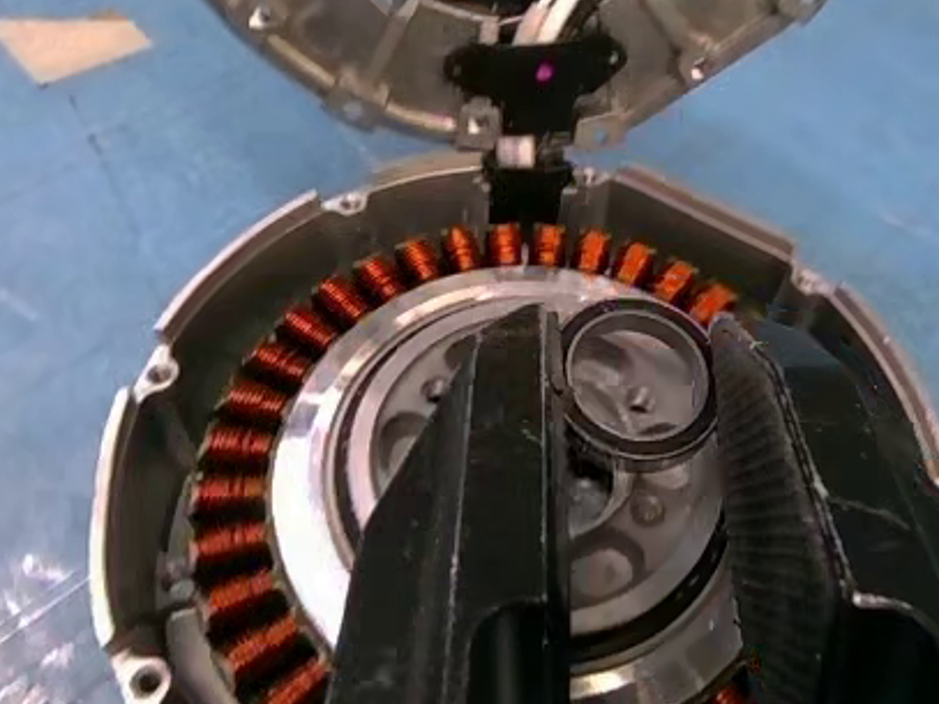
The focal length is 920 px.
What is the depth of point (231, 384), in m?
0.111
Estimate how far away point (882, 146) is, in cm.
18.8
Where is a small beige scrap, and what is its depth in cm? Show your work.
Position in the image: (49, 47)
Edge pixels: (9, 51), (149, 45)
Span in the image = √((149 − 9)² + (51 − 45)²) = 140 px
Physical span ≈ 2.8 cm
Distance = focal length × physical span / span in the image = 920 × 2.8 / 140 = 18.4 cm
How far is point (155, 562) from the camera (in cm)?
9.8
